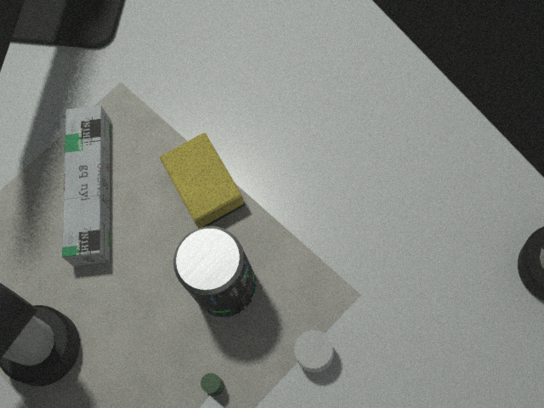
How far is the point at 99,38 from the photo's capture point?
1009 millimetres

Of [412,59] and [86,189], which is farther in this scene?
[412,59]

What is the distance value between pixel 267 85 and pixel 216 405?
1.340ft

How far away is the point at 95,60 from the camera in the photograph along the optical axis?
1009mm

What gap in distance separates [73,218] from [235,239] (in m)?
0.225

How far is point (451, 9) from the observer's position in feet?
6.315

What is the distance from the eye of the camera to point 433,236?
867 millimetres

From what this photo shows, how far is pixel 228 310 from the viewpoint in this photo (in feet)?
2.723

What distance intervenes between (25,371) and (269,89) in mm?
449

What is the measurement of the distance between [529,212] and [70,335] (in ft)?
1.780

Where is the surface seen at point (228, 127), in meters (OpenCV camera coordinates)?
(-0.056, -0.098, 0.949)

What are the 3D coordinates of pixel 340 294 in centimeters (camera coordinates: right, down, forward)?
(7.8, 10.3, 85.3)

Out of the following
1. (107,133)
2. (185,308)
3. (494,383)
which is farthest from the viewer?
(107,133)

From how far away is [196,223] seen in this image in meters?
0.879

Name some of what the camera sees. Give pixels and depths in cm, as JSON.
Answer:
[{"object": "sponge", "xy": [202, 181], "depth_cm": 88.7}, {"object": "can", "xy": [215, 271], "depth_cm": 76.4}]

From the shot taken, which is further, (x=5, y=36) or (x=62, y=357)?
(x=5, y=36)

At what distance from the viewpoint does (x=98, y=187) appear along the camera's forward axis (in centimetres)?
89.6

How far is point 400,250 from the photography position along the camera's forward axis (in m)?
0.865
